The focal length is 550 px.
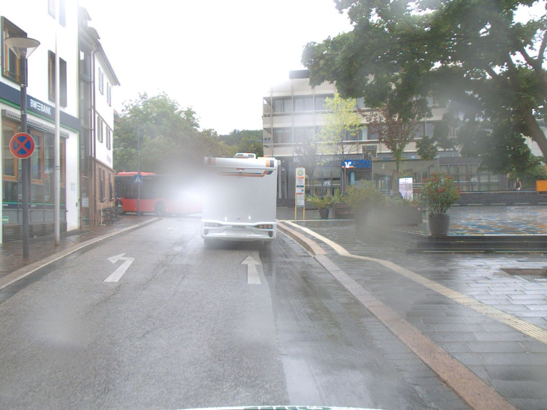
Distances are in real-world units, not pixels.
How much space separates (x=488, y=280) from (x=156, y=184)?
30.4 m

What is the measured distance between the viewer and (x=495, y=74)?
10.9 m

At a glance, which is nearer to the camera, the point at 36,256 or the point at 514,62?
the point at 514,62

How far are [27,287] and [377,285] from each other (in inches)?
238

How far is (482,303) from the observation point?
7.78m

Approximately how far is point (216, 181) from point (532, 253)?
8710 millimetres

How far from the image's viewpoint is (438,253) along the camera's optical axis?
14783mm

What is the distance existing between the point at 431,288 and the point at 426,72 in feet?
18.0

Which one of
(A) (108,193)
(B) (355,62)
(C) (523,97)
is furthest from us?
(A) (108,193)

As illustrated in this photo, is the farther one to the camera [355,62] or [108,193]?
[108,193]

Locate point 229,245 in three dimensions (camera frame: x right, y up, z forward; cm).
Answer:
(-138, -122, 1744)

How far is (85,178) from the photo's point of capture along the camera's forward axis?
2712 cm

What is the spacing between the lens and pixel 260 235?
52.7 ft

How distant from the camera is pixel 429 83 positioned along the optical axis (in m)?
11.9

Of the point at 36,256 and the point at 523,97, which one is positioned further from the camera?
the point at 36,256

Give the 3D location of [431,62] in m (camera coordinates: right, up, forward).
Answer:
(2.97, 2.56, 10.47)

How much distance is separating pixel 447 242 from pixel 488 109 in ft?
18.5

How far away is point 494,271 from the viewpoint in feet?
36.0

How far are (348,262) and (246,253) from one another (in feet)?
11.9

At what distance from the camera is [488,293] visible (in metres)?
8.63

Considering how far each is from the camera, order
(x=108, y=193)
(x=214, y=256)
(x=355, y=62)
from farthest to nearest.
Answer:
(x=108, y=193)
(x=214, y=256)
(x=355, y=62)

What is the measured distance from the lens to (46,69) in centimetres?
2034

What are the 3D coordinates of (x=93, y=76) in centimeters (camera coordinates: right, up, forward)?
(-899, 614, 2736)
